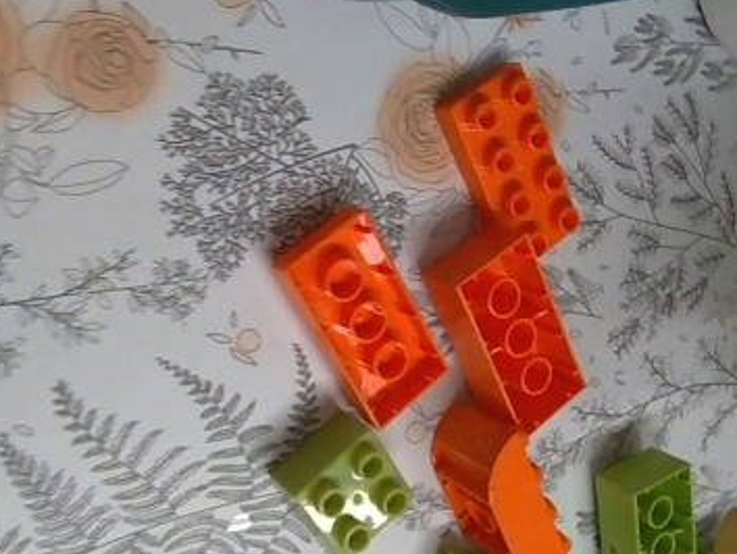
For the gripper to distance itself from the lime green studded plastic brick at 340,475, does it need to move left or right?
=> left
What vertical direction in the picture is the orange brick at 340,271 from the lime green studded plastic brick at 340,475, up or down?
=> up
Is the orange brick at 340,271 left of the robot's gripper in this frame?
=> no
